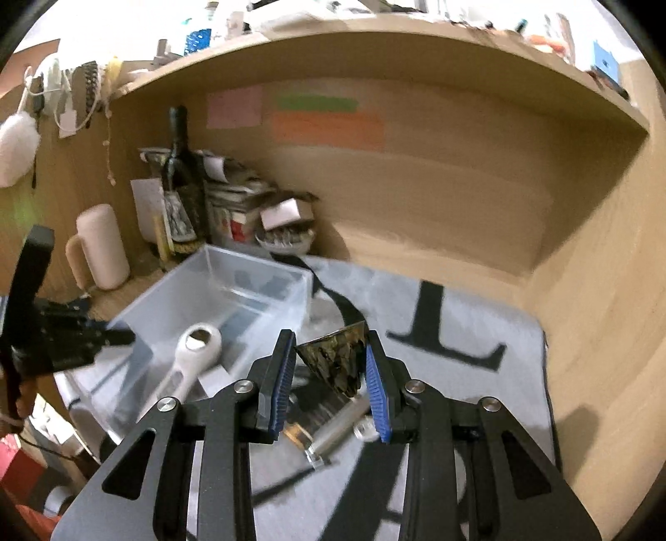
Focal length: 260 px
Q1. The silver cylinder near (341, 425) is less than 300 mm from camera, true?
1: No
2: Yes
A1. 2

Q2. Is the key near (366, 429) at a shallower depth than the bin near (258, 287)?
1: No
2: Yes
A2. 2

Q3. Please tell me the depth of the lighter near (296, 433) as seen from the camera.
1: 199 mm
2: 99 mm
A3. 1

Q4. In three-dimensional space, how far apart are the silver cylinder near (341, 425) and the spot at (458, 369)?
1: 162 mm
2: 363 mm
3: 544 mm
4: 242 mm
A4. 1

Q5. Are the camera and the spot at (293, 481) separated by more than 68 mm?
1: Yes
2: No
A5. 1

Q6. Compute the depth of the spot at (372, 291) in camera coordinates.
1: 183 mm
2: 85 mm
3: 393 mm
4: 843 mm
A6. 3

